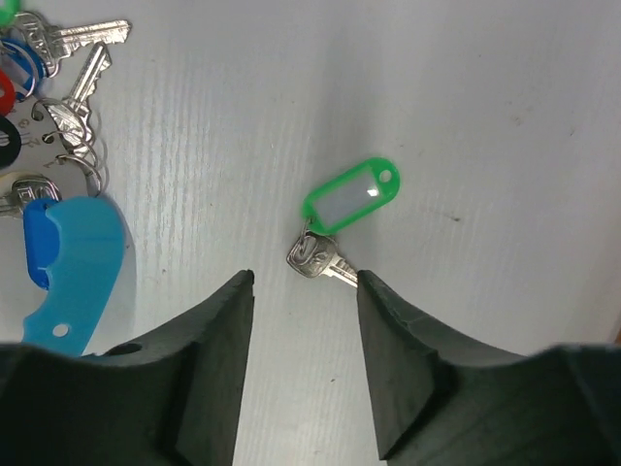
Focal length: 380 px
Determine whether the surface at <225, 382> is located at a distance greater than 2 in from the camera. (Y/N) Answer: Y
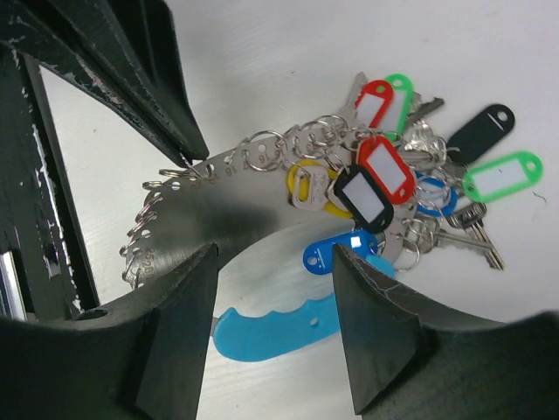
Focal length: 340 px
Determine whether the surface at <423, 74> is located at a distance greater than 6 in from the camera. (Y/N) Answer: Y
